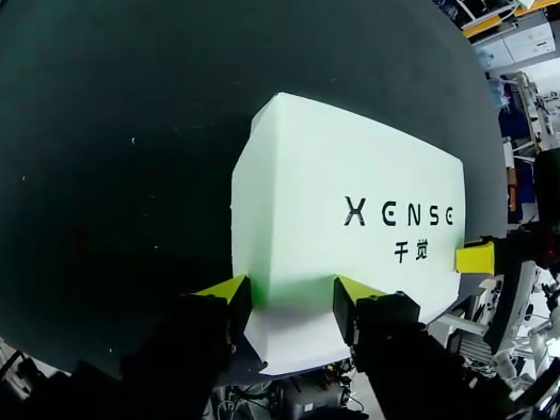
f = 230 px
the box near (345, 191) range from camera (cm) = 10.9
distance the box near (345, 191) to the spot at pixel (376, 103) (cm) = 12.0
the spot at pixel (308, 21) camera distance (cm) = 15.1
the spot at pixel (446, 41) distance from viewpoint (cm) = 26.3
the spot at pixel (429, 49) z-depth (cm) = 22.5
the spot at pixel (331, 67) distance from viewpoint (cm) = 15.7
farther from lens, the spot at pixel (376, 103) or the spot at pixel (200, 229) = spot at pixel (376, 103)
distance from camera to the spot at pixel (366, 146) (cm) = 11.5
